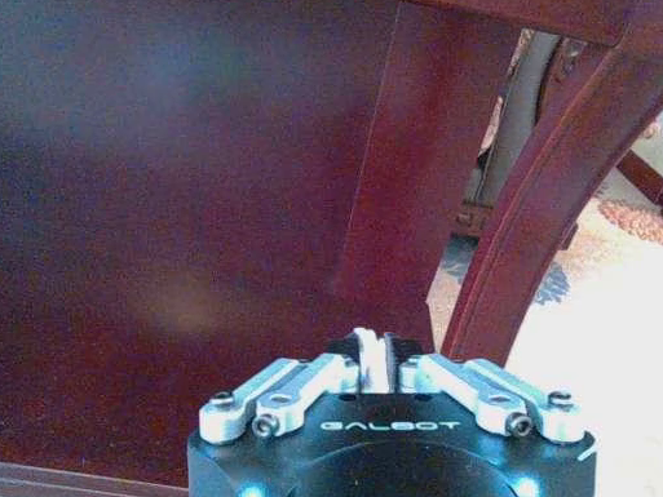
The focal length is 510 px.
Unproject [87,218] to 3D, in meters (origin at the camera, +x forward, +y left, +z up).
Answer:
(0.807, 0.385, 0.047)

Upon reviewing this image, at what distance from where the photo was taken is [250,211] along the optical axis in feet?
2.60

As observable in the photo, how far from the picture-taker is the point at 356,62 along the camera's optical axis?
66.5 centimetres

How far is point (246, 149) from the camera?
73.3cm

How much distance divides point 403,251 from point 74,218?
1.747 feet

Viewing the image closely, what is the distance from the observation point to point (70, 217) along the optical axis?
0.81 m

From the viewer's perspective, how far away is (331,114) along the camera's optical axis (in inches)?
27.69

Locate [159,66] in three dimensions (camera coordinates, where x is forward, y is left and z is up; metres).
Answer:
(0.668, 0.227, 0.242)

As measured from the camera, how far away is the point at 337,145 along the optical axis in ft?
2.40

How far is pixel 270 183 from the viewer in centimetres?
76.8

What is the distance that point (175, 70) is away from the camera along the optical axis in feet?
2.19

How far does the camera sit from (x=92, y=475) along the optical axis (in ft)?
1.81

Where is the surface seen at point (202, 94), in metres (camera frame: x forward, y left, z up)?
(0.687, 0.175, 0.210)
